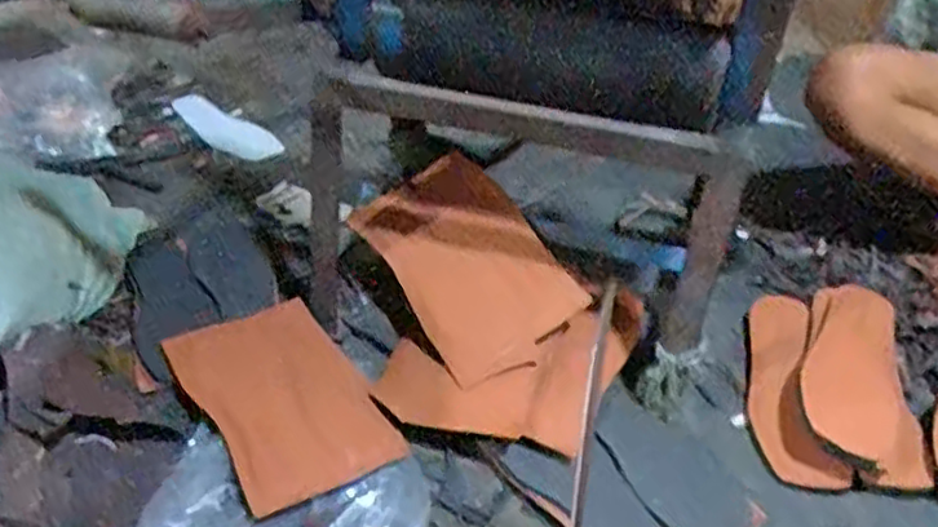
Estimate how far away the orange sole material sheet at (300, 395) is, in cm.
78.3
